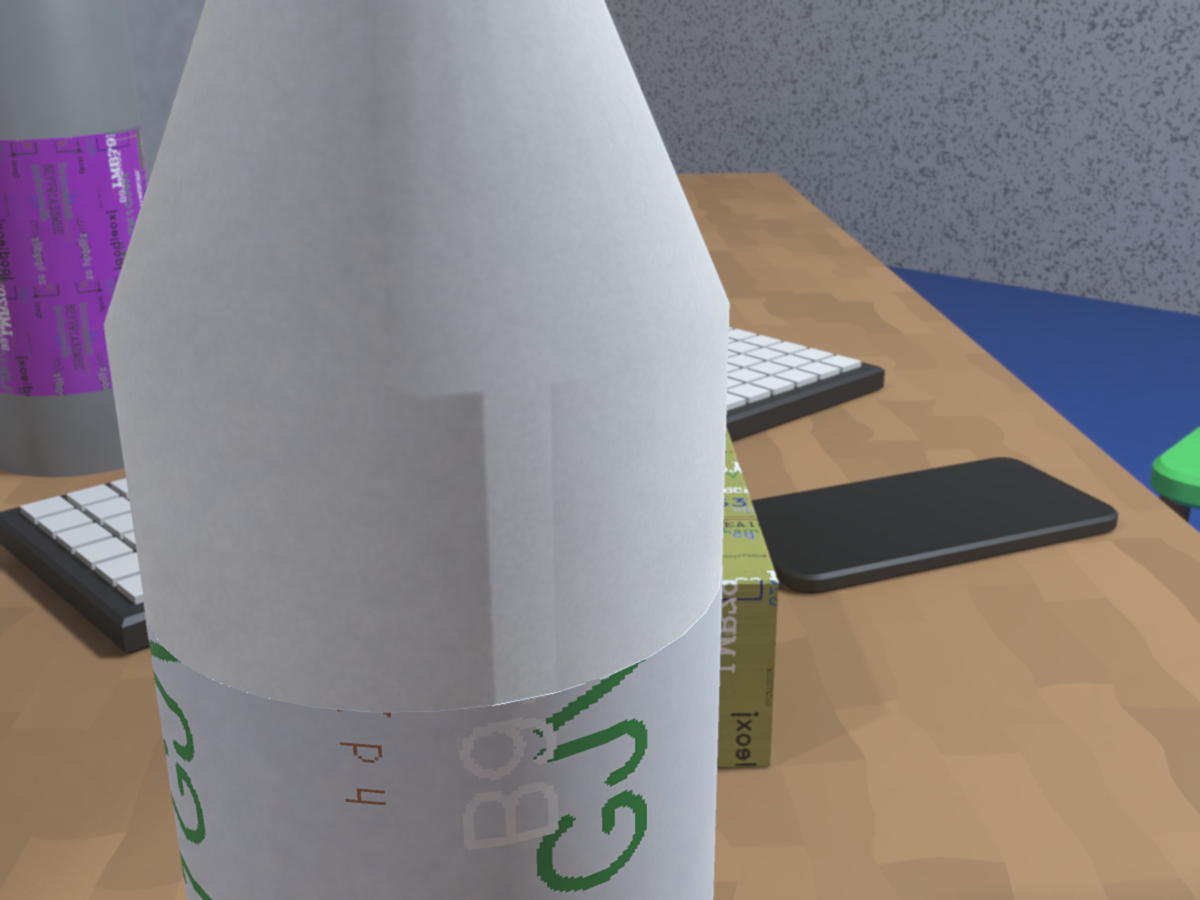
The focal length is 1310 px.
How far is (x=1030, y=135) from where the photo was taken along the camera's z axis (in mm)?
3634

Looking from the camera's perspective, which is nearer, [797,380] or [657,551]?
[657,551]

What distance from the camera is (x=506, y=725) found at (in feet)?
0.471

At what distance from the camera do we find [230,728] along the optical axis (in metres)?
0.148

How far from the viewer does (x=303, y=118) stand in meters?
0.131

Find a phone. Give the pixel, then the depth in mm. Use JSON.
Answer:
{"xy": [922, 522], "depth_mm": 536}

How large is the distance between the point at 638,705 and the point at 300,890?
4.5 centimetres

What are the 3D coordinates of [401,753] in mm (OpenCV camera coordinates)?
(-22, 33, 143)

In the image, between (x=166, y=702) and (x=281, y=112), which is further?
(x=166, y=702)

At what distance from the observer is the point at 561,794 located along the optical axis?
14.9 cm

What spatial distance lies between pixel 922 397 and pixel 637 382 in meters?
0.600

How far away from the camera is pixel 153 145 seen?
3618 millimetres

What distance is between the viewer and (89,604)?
0.469 meters

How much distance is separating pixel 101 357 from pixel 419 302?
51.8 cm

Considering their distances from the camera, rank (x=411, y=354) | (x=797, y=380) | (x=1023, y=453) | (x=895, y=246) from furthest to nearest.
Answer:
(x=895, y=246)
(x=797, y=380)
(x=1023, y=453)
(x=411, y=354)

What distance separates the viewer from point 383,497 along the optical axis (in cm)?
13.2

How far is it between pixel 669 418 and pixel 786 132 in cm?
418.0

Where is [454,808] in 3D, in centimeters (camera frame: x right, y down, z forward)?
(-1.6, 4.0, 14.6)
